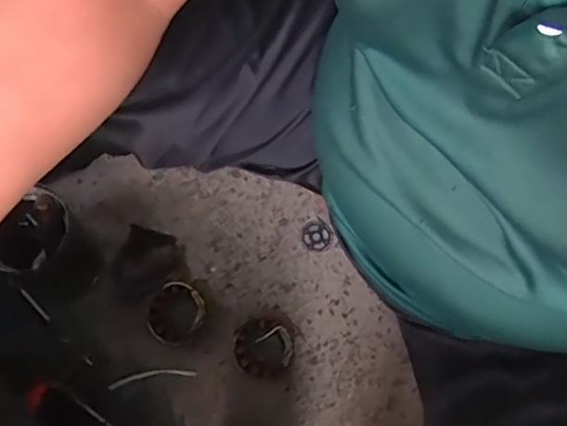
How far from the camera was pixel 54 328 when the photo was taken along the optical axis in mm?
801

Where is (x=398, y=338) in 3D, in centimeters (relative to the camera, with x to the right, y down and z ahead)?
(16.9, 18.4, 83.4)

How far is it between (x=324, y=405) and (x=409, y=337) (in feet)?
0.902

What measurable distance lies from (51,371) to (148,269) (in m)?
0.190

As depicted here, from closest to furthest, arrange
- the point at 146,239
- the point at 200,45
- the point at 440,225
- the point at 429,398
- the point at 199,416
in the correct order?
the point at 440,225 < the point at 200,45 < the point at 429,398 < the point at 199,416 < the point at 146,239

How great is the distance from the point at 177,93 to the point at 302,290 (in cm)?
47.2

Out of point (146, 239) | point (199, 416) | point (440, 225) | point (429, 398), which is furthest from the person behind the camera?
point (146, 239)

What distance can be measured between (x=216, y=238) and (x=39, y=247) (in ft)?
0.868

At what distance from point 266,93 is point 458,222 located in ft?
0.680

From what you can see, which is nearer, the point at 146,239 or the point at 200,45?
the point at 200,45

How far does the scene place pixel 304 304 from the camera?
2.776 ft

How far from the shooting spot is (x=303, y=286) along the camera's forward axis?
855mm

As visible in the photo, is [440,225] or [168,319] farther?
[168,319]

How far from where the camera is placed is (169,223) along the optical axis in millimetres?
882

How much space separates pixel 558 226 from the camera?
28.6 cm

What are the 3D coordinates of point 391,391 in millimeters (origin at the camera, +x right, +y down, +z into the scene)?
(152, 252, 805)

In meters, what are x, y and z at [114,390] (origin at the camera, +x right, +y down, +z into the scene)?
(-0.235, 0.247, 0.784)

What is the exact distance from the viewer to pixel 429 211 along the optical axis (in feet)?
1.182

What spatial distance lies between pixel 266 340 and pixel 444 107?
1.745ft

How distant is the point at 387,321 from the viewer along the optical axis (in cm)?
83.7

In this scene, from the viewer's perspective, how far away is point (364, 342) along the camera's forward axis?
2.724 feet

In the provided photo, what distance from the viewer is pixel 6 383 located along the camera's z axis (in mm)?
740
